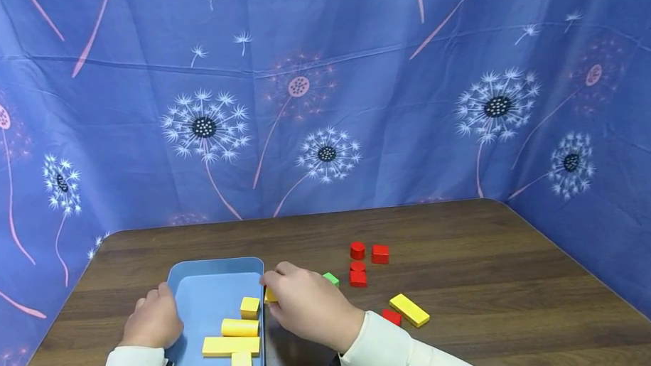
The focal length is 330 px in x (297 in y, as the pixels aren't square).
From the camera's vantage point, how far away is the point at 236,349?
1.549 feet

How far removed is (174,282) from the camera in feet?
1.901

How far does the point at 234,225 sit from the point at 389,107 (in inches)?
18.73

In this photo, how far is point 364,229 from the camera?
0.809 metres

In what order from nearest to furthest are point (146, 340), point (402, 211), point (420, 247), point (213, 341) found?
point (146, 340)
point (213, 341)
point (420, 247)
point (402, 211)

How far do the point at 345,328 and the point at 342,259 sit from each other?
329 millimetres

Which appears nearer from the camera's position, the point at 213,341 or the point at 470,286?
the point at 213,341

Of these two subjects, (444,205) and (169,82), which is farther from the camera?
(444,205)

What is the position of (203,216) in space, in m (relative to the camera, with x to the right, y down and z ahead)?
(-0.310, 0.095, 0.802)

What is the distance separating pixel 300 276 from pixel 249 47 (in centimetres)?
45.0

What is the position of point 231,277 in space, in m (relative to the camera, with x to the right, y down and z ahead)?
(-0.180, 0.201, 0.605)

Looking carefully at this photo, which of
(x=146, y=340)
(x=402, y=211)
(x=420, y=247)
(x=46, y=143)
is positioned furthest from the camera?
(x=402, y=211)

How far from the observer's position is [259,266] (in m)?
0.627

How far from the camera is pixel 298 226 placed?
0.825m

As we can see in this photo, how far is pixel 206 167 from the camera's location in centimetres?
71.4

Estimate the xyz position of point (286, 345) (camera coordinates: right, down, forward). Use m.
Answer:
(-0.062, 0.293, 0.517)

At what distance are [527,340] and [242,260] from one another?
1.596ft

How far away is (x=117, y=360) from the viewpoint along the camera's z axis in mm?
374

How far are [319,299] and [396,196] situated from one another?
21.21 inches

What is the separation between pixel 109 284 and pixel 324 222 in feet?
1.689

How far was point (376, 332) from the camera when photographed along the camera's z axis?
37.7 centimetres

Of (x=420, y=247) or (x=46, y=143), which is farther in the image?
(x=420, y=247)

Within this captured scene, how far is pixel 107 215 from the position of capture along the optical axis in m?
0.737
